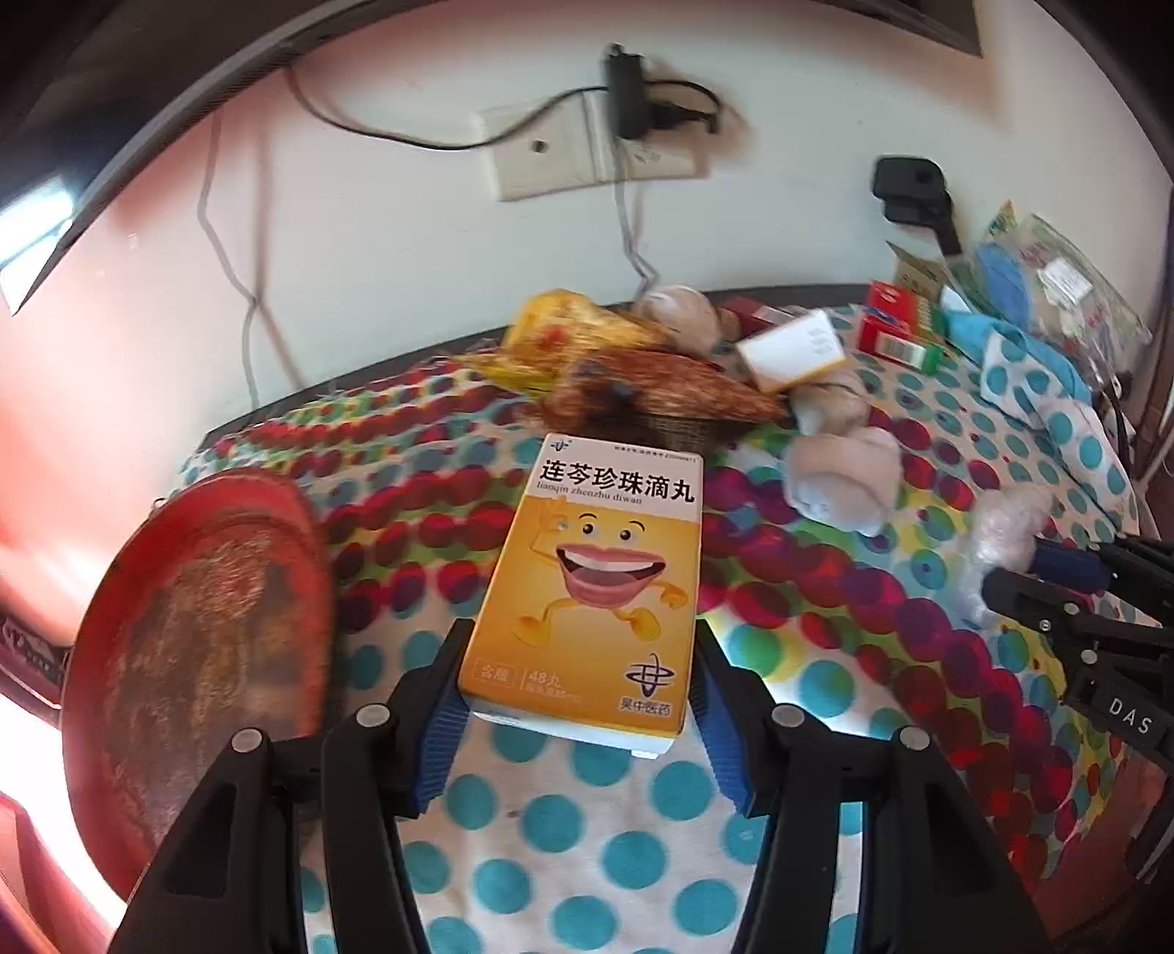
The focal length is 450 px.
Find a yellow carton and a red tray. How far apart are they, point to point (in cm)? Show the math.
Yellow carton: pixel (580, 647), depth ≈ 9.9 cm
Red tray: pixel (205, 634), depth ≈ 22.0 cm
Gap across the image ≈ 26.2 cm
Depth gap = 22.0 - 9.9 = 12.1 cm
Straight-line distance = sqrt(gap across the image^2 + depth gap^2) = sqrt(26.2^2 + 12.1^2) = 28.9 cm
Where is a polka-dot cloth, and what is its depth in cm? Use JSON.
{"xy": [548, 842], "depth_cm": 13.8}
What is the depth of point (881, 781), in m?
0.057
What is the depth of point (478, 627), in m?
0.102
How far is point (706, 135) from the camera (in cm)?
27.7
